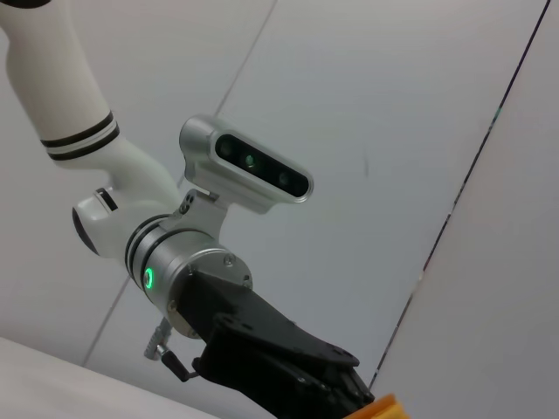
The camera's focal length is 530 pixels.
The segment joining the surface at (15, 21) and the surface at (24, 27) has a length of 7 mm.
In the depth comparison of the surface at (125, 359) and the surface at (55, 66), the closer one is the surface at (55, 66).
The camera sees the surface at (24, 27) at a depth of 353 mm.
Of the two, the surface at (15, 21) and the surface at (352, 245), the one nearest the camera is the surface at (15, 21).
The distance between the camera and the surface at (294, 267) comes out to 801 mm.
